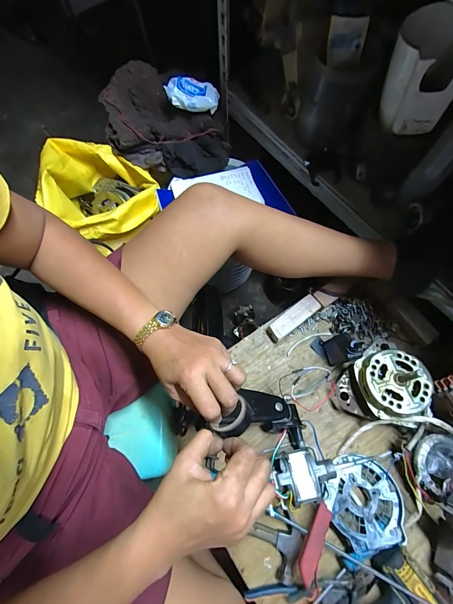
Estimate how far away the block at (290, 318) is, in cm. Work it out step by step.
Edge pixels: (269, 338), (316, 300)
Real size ≈ 13.5 cm
Size in pixels = √((316 - 269)² + (338 - 300)²) = 60 px
Focal length ≈ 280 px
Depth = focal length · real size / size in pixels = 280 · 13.5 / 60 = 63.0 cm
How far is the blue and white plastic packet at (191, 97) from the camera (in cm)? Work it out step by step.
Edge pixels: (163, 86), (218, 101)
Real size ≈ 13.8 cm
Size in pixels = √((218 - 163)² + (101 - 86)²) = 57 px
Depth = focal length · real size / size in pixels = 280 · 13.8 / 57 = 67.8 cm
